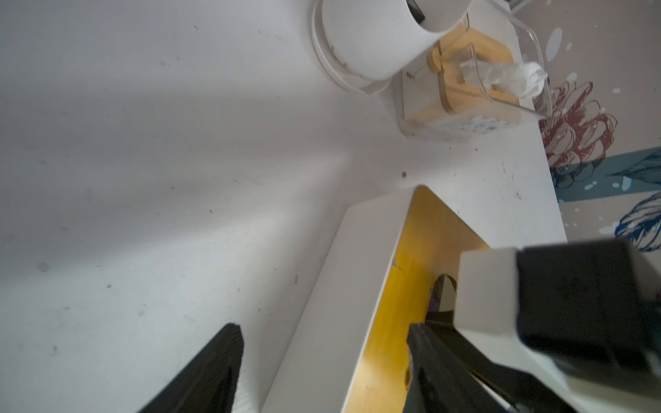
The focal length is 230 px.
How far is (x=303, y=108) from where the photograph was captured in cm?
24.9

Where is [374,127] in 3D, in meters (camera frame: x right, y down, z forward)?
(0.061, -0.088, 0.296)

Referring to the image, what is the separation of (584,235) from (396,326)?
742mm

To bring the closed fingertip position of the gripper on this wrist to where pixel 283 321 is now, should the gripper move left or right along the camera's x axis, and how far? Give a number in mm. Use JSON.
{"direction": "left", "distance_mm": 39}

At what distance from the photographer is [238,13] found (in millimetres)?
229

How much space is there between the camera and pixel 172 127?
0.19 meters

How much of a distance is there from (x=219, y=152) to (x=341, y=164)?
0.412 feet

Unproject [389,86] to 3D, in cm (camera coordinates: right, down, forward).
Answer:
(8.7, -14.9, 32.0)

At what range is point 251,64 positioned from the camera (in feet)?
0.75

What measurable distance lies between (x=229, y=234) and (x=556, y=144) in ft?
2.63

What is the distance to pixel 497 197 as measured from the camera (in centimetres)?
42.1

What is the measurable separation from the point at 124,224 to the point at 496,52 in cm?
45.4

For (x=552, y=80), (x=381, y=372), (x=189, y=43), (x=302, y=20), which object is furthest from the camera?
(x=552, y=80)

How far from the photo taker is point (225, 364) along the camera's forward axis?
80 millimetres

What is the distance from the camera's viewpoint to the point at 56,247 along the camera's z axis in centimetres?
14.8

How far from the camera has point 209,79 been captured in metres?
0.21

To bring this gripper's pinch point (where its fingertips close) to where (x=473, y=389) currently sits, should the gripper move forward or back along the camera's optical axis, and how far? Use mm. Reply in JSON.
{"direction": "back", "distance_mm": 33}

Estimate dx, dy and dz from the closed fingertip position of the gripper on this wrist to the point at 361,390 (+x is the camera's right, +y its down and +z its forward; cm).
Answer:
(2.0, 5.0, 3.7)

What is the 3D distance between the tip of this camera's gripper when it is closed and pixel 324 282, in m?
0.12

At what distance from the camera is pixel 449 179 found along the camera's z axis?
35.8 cm

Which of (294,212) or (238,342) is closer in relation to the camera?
(238,342)

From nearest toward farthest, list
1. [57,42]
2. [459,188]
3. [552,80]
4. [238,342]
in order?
[238,342], [57,42], [459,188], [552,80]

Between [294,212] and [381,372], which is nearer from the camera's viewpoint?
[381,372]

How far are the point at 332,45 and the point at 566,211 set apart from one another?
736mm

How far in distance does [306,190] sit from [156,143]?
0.427 feet

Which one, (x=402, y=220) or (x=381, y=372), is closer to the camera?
(x=381, y=372)

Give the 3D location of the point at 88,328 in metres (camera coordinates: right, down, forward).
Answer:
(-0.154, 0.077, 0.150)
